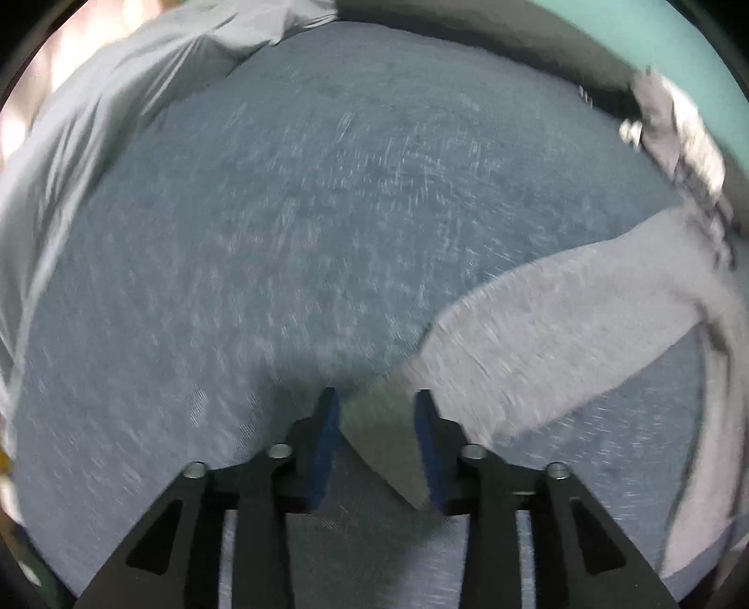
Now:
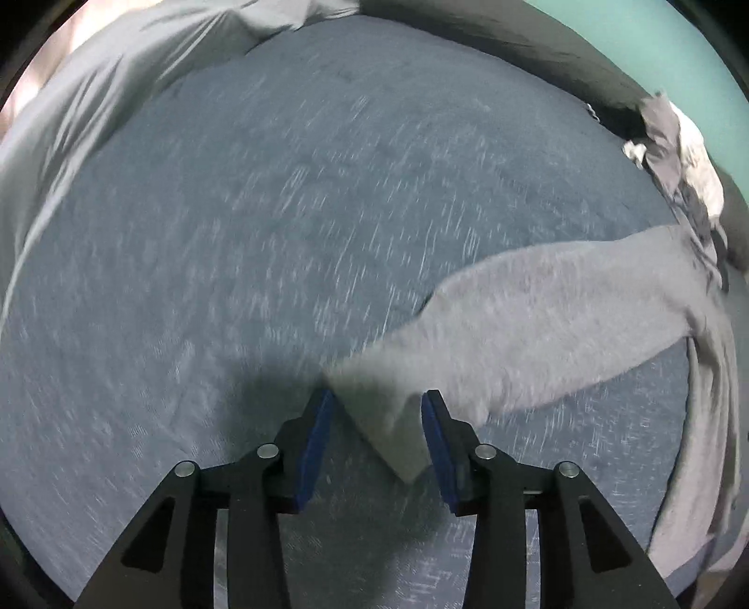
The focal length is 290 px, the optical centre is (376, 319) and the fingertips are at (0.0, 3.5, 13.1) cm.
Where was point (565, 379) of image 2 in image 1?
[571, 394]
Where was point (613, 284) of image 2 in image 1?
[618, 287]
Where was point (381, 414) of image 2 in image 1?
[388, 450]
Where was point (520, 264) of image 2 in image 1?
[521, 283]
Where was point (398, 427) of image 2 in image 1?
[405, 460]
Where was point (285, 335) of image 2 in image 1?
[292, 380]
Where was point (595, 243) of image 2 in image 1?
[598, 246]
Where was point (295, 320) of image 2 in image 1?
[300, 363]
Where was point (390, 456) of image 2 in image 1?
[400, 487]
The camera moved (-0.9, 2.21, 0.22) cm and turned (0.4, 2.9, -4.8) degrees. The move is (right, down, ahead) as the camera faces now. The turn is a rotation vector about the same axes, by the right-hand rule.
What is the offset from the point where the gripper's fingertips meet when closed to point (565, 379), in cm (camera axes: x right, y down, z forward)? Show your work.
In image 1: (571, 394)
Lens distortion: too large to triangulate
Depth ≈ 17.3 cm
Right of the camera ≈ 13.7 cm
Down from the camera ≈ 4.3 cm
Offset = (right, down, depth) - fingertips = (13.7, 4.3, 17.3) - (0.0, 3.5, 13.1) = (13.7, 0.8, 4.2) cm
Between the fingers? no
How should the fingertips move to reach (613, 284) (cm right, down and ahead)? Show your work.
In image 1: (618, 287)
Lens distortion: too large to triangulate
Depth ≈ 20.7 cm
Right of the camera ≈ 22.8 cm
Down from the camera ≈ -3.3 cm
Offset = (right, down, depth) - fingertips = (22.8, -3.3, 20.7) - (0.0, 3.5, 13.1) = (22.8, -6.8, 7.6) cm
Between the fingers? no
